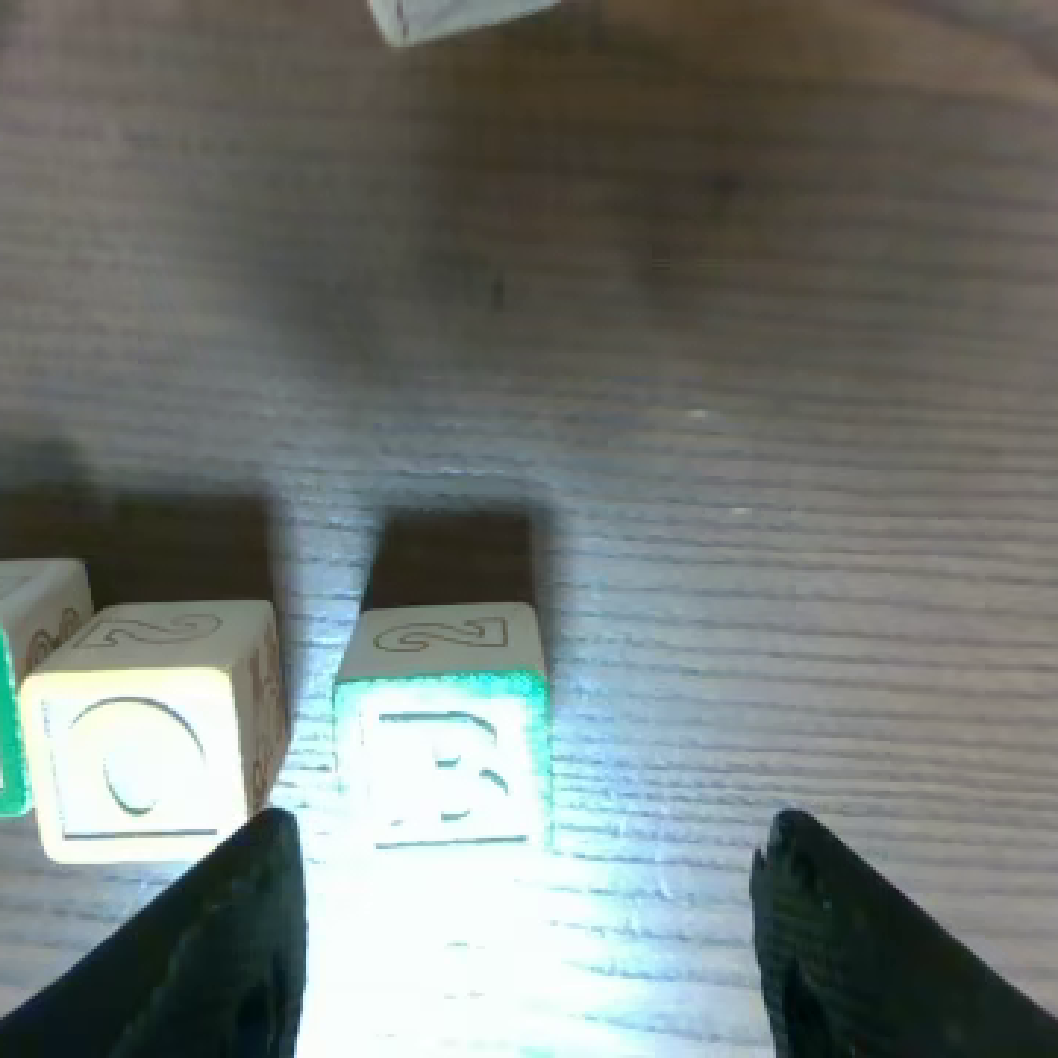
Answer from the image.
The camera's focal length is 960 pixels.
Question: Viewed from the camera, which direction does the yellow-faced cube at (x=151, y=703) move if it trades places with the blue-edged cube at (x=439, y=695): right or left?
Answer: Right.

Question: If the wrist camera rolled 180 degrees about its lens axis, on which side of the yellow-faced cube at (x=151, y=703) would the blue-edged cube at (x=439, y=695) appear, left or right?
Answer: Left.

